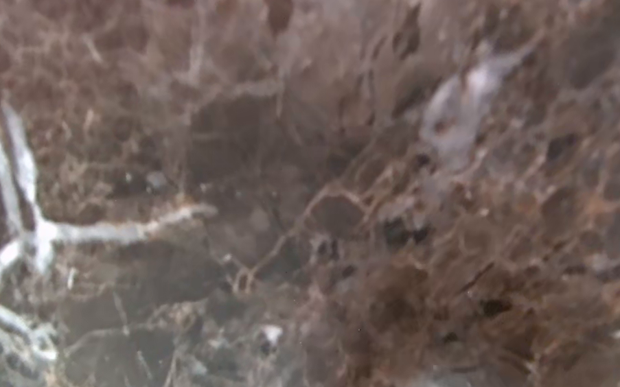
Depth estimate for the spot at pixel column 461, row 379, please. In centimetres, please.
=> about 8.1 centimeters
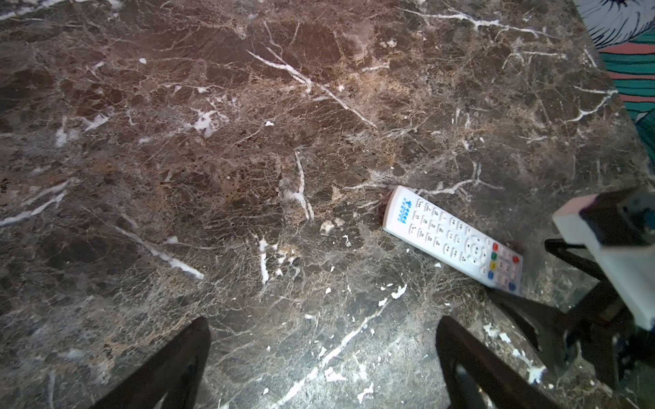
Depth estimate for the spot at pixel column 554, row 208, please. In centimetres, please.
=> about 32.8 centimeters
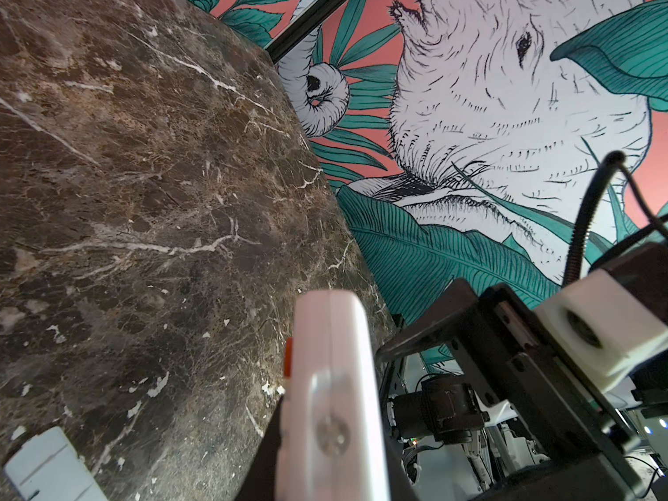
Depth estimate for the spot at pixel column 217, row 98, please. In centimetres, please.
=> about 43.9 centimeters
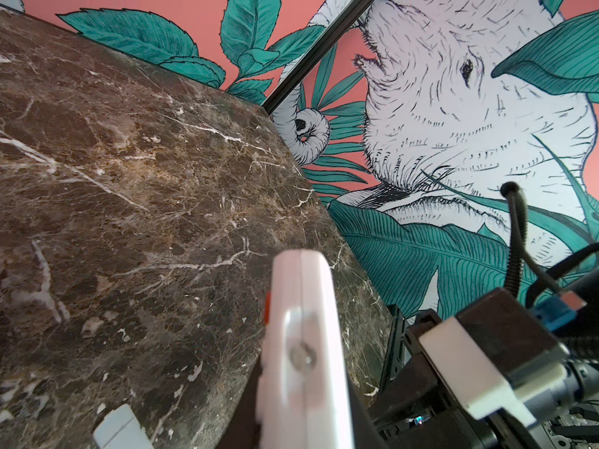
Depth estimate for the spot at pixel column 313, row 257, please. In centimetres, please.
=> about 8.3 centimeters
